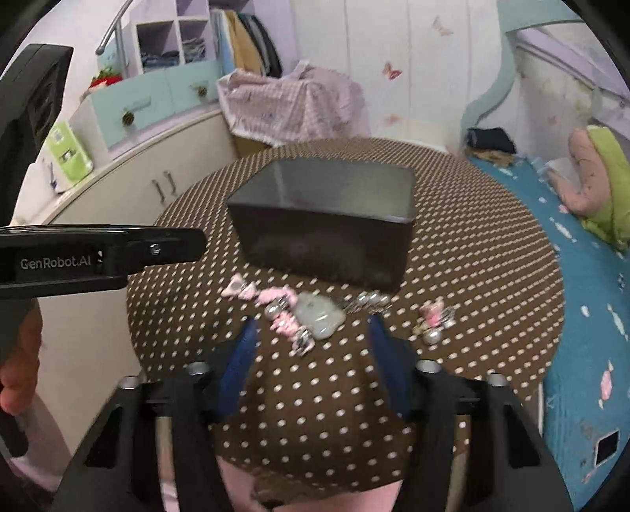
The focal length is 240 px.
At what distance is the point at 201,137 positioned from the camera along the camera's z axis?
908 millimetres

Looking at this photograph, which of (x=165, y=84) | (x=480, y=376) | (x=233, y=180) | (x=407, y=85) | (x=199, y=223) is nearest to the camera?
(x=480, y=376)

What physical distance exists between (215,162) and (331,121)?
1.933 ft

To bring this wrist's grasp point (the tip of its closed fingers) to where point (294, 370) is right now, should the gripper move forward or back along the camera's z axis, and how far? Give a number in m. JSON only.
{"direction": "forward", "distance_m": 0.021}

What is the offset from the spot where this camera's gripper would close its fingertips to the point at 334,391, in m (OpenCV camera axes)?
(0.014, 0.044, 0.008)

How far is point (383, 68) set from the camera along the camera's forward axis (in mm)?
1165

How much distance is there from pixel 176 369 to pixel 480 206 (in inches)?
15.18

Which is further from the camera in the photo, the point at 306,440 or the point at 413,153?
the point at 413,153

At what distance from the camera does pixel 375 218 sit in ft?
0.478

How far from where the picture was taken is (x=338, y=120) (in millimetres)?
1069

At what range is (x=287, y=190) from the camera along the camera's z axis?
7.21 inches

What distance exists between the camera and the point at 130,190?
2.127 feet

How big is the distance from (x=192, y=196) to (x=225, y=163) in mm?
861

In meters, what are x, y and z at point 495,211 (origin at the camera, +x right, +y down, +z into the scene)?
(0.250, -0.068, 0.254)

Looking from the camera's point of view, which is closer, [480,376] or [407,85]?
[480,376]

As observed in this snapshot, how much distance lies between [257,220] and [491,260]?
0.225m

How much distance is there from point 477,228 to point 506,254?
48mm

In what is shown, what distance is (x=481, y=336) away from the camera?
0.472 ft

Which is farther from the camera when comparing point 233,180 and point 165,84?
point 165,84

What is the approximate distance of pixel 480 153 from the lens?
1.080 metres

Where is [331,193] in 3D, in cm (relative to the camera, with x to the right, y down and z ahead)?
(1.5, -5.0, 17.3)

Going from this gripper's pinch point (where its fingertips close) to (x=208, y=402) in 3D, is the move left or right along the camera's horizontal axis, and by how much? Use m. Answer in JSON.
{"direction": "left", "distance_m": 0.033}

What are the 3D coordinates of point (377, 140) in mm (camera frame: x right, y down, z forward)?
(146, -267, 472)

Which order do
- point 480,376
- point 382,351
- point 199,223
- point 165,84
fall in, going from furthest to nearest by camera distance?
point 165,84 → point 199,223 → point 480,376 → point 382,351

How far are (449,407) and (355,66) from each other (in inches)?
70.69

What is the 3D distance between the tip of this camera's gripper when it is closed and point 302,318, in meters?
0.042

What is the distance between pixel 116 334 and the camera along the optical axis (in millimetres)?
641
